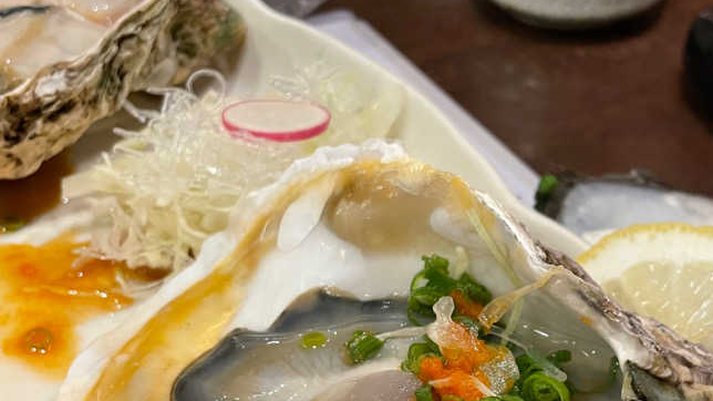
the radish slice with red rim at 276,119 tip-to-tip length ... 1 inch
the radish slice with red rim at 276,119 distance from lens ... 13 inches
